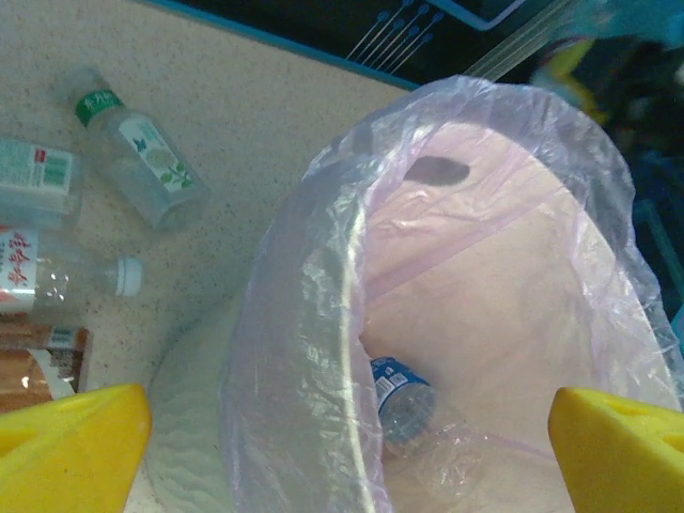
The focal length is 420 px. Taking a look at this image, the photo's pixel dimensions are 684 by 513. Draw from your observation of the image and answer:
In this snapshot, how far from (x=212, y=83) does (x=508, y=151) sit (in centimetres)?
39.9

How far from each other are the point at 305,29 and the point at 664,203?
605 millimetres

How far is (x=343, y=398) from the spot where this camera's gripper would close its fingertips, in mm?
14

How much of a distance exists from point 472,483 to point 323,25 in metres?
0.624

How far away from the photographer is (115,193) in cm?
38.7

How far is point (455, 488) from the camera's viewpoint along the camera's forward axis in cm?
32.2

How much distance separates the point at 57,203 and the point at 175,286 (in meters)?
0.124

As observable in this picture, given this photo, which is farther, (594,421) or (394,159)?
(394,159)

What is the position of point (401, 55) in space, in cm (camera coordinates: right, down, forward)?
(10.6, -35.9, 73.9)

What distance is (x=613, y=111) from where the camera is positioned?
13.76 inches

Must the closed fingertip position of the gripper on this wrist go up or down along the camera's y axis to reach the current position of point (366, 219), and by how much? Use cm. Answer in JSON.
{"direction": "up", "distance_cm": 4.6}

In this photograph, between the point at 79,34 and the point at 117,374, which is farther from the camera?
the point at 79,34

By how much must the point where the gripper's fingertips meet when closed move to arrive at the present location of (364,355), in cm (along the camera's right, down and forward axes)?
(0.5, -0.7, 2.2)

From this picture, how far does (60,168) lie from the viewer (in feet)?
1.002

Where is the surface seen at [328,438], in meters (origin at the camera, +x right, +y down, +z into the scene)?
(-0.003, 0.047, 0.106)

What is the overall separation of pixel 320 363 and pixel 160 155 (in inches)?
12.17

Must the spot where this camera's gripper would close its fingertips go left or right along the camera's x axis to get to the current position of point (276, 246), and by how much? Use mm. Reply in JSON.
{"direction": "left", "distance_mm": 24}

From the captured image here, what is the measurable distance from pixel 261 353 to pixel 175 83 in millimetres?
437

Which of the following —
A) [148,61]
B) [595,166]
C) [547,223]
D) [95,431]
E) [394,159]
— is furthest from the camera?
[148,61]

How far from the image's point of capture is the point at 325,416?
0.108 metres

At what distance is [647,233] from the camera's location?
639 mm

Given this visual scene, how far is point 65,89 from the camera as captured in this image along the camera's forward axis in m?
0.370

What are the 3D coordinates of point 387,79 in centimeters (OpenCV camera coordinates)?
(8.4, -32.4, 76.3)

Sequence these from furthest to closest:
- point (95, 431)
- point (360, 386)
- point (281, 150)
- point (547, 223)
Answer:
1. point (281, 150)
2. point (547, 223)
3. point (360, 386)
4. point (95, 431)

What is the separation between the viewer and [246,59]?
1.806ft

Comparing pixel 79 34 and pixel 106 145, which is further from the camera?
pixel 79 34

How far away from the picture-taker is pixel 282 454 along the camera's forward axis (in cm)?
11.9
